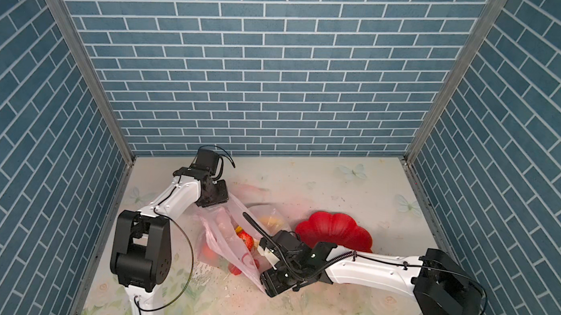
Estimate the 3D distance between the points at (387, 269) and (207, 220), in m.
0.472
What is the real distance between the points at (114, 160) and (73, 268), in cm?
44.3
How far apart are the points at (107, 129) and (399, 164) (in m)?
1.173
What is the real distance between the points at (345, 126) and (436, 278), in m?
0.748
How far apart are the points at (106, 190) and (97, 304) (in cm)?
41.0
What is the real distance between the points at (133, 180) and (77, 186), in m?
0.257
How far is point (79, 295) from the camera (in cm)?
92.0
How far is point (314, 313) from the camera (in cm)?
84.4
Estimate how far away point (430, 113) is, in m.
1.094
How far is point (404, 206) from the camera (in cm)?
108.9
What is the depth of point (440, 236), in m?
1.061
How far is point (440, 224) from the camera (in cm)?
108.3
